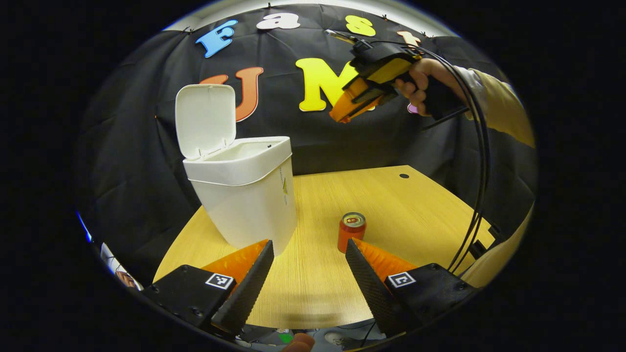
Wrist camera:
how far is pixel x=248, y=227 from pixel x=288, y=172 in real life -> approx. 0.16 metres
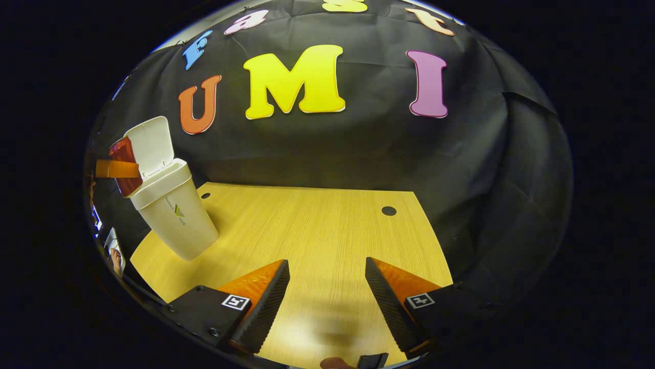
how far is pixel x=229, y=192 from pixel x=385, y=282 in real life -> approx. 0.78 metres
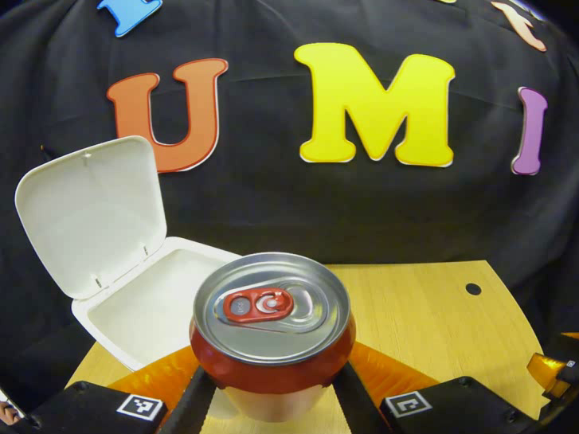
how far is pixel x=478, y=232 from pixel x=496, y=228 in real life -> approx. 0.07 metres
